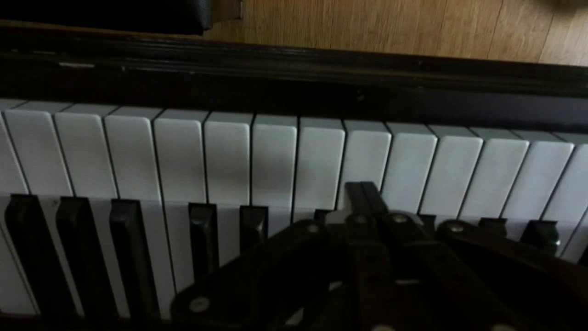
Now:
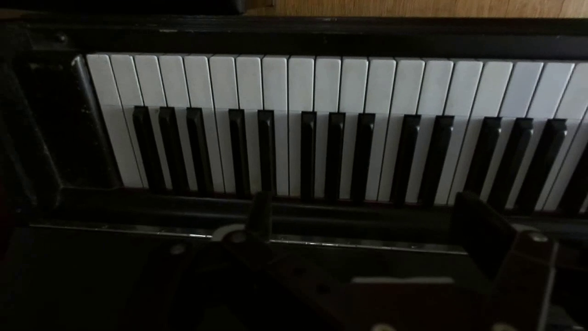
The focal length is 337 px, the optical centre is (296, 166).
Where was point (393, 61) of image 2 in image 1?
[478, 140]
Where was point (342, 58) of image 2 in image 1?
[389, 127]
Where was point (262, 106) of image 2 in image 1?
[249, 200]
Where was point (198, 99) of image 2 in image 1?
[132, 185]
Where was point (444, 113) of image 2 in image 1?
[543, 217]
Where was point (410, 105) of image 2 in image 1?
[494, 204]
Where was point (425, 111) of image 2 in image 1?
[514, 214]
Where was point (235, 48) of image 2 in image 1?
[198, 101]
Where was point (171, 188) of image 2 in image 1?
[83, 315]
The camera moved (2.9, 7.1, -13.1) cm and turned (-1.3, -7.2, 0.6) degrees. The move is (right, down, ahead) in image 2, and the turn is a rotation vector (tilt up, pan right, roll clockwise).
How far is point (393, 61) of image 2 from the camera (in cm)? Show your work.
Same point in image 1: (478, 140)
Lens distortion: small
With the camera's turn undone = (478, 140) rotated by (1.3, 7.2, -0.6) degrees = (537, 128)
Shift in x = 537 − 393 = 144 px
Pixels from centre = 537 − 296 = 241 px
Depth = (focal length × move right − pixels from centre × move ahead) / shift = (337 × 2.9 − 241 × (-13.1)) / 144 = (977.3 − (-3157.1)) / 144 = 4134.4 / 144 = 28.7 cm
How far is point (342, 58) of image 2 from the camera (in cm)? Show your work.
Same point in image 1: (389, 127)
Lens distortion: small
With the camera's turn undone = (389, 127) rotated by (1.3, 7.2, -0.6) degrees = (436, 116)
Shift in x = 436 − 342 = 94 px
Pixels from centre = 436 − 296 = 140 px
Depth = (focal length × move right − pixels from centre × move ahead) / shift = (337 × 2.9 − 140 × (-13.1)) / 94 = (977.3 − (-1834)) / 94 = 2811.3 / 94 = 29.9 cm
